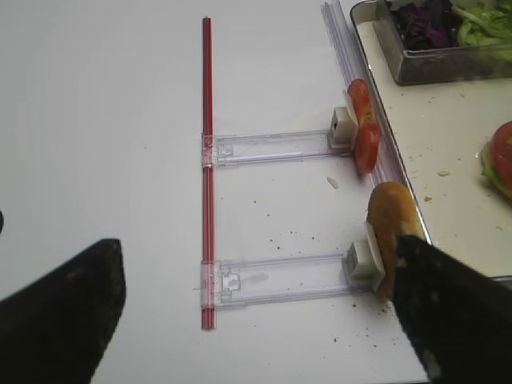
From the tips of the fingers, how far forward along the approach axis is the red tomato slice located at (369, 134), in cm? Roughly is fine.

23 centimeters

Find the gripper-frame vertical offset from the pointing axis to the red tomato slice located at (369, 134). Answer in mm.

22 millimeters down

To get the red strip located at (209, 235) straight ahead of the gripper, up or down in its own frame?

down

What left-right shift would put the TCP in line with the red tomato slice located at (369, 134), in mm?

99 millimeters to the right

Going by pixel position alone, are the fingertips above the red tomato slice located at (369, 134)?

no

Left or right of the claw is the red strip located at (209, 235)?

left

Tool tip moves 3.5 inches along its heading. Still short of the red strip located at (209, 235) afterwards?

yes

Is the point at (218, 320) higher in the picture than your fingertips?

no

